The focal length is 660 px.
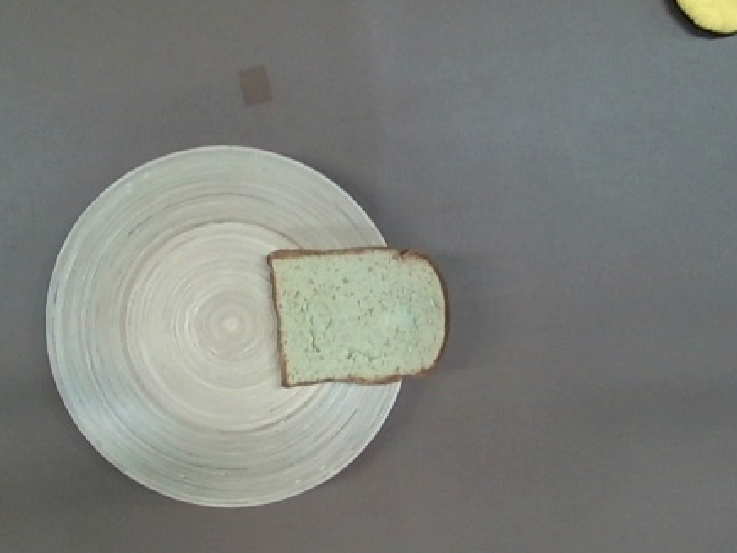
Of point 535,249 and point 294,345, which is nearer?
point 294,345

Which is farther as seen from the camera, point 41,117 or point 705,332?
point 705,332

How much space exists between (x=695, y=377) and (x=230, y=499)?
42.7 centimetres

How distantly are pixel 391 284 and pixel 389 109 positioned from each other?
155 mm

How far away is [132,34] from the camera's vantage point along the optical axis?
0.55m

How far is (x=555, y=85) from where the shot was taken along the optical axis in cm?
57.4

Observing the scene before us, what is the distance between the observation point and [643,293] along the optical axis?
23.44 inches

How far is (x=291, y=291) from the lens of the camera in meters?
0.54

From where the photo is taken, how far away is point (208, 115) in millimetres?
557

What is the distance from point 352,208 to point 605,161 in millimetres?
224

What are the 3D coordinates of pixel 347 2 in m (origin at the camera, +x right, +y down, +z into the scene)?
(-0.019, -0.226, 0.557)

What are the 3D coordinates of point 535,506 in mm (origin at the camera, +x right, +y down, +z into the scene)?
(153, 212, 605)

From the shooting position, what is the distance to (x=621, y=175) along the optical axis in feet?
1.92

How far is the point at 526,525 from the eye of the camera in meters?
0.60

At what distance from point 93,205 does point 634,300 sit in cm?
46.8

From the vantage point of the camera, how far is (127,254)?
538 mm

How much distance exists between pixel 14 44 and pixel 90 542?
1.464 ft

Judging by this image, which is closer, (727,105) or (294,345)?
(294,345)

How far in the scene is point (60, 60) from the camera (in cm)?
54.2

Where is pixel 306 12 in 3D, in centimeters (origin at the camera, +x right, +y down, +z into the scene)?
(-5.2, -21.8, 55.5)

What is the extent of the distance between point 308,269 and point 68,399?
23.0 centimetres
